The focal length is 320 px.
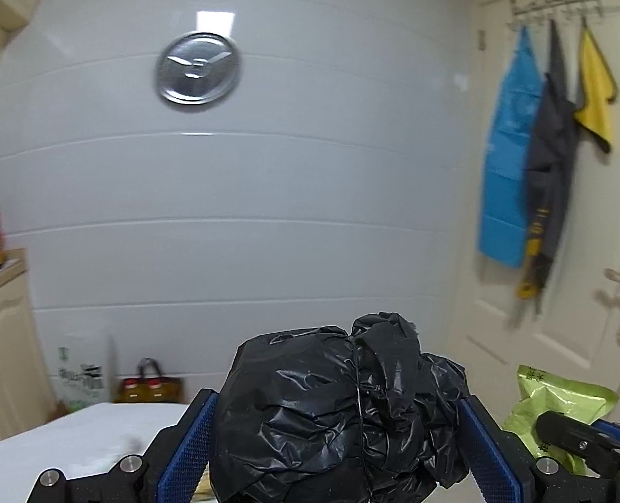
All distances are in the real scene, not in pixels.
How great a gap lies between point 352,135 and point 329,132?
0.087 m

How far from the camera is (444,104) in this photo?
1217 millimetres

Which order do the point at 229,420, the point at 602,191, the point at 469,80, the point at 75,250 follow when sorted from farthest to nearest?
the point at 469,80 > the point at 75,250 > the point at 602,191 > the point at 229,420

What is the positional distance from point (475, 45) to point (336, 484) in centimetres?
168.3

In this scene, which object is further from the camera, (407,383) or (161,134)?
(161,134)

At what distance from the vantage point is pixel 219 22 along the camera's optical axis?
89.9 centimetres

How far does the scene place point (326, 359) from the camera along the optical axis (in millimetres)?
97

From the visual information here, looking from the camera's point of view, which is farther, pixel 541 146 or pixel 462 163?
pixel 462 163

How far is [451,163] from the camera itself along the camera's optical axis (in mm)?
1281

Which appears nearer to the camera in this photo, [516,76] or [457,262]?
[516,76]

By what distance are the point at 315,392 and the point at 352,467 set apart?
25mm

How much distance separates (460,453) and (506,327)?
1.237m

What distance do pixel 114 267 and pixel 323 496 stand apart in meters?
1.121

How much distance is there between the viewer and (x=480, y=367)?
3.907 feet

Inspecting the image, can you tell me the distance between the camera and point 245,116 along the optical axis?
39.66 inches

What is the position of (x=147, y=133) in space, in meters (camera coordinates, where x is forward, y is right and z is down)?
(0.922, -0.529, -0.395)

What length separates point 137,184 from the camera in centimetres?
94.5

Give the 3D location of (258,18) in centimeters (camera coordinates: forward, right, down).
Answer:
(93.3, -19.6, -83.4)

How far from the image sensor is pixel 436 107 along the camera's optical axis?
1.209 meters

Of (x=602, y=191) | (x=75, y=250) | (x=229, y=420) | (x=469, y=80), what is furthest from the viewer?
(x=469, y=80)

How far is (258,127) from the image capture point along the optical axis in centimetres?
102.9

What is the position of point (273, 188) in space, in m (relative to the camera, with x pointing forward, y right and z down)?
(1.087, -0.124, -0.212)
